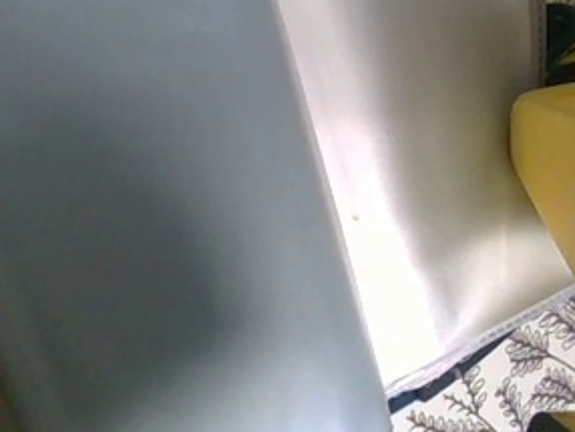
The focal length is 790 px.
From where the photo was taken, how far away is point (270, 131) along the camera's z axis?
116 millimetres

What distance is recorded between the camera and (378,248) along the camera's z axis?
0.461 ft

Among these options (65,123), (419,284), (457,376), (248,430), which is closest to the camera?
(65,123)

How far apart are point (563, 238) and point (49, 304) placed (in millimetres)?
92

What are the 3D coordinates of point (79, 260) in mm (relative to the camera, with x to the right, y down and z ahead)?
(-27, 6, 100)

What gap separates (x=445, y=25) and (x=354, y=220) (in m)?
0.04

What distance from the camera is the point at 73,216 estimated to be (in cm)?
9.9

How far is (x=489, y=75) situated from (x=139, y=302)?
83 millimetres

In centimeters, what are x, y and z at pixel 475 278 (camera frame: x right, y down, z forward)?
(3.6, 1.2, 15.4)

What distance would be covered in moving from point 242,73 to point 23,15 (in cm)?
3.3

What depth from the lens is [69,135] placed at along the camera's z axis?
9.8cm

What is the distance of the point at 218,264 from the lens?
11.2cm

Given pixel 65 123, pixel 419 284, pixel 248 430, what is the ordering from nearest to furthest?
pixel 65 123 → pixel 248 430 → pixel 419 284

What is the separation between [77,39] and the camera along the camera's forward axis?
0.10 metres

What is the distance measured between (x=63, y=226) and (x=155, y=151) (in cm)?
1.6

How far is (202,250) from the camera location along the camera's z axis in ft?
0.36

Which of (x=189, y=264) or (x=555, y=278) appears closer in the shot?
(x=189, y=264)

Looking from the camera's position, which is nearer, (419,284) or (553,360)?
(419,284)

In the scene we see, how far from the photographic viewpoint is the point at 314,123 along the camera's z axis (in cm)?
13.0

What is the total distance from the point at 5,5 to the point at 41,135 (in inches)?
0.65

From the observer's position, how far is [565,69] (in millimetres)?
163

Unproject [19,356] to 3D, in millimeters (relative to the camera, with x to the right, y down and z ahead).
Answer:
(-34, 18, 98)
